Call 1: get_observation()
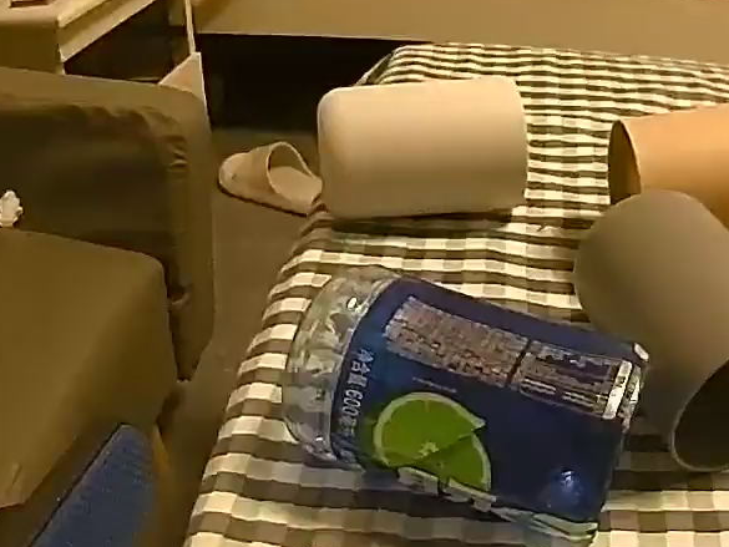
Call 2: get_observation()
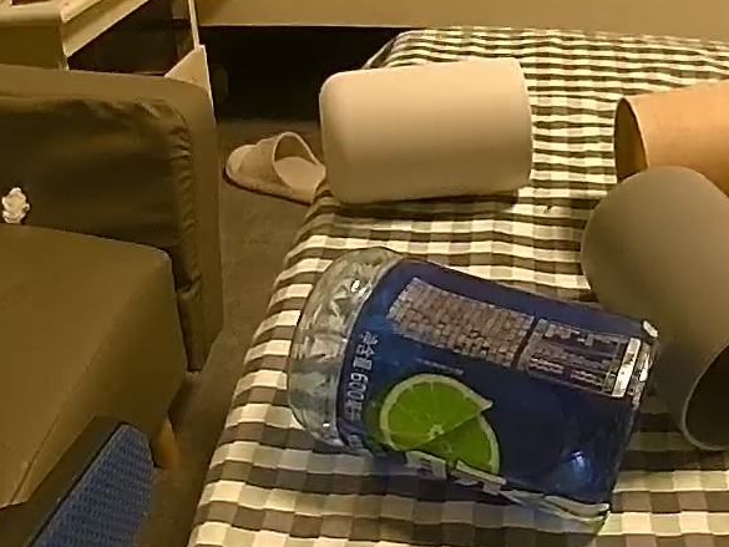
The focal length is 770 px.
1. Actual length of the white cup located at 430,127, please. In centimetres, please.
10.2 centimeters
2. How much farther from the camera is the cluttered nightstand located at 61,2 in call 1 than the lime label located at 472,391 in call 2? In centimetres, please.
67.6 centimeters
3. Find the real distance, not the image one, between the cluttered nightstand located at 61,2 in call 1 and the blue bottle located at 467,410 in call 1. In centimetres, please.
92.1 centimeters
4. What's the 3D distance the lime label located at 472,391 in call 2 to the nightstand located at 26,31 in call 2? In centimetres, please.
90.9 centimeters
